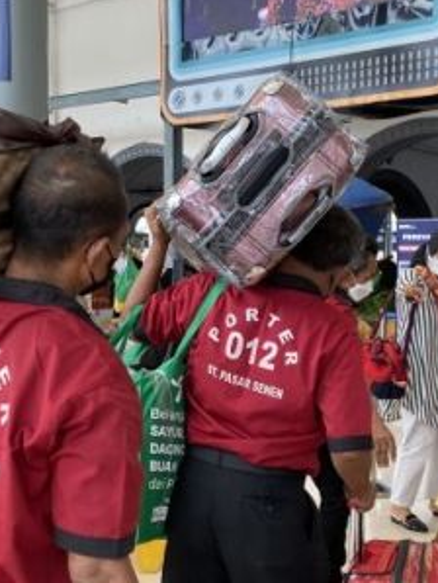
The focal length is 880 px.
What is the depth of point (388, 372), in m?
3.949
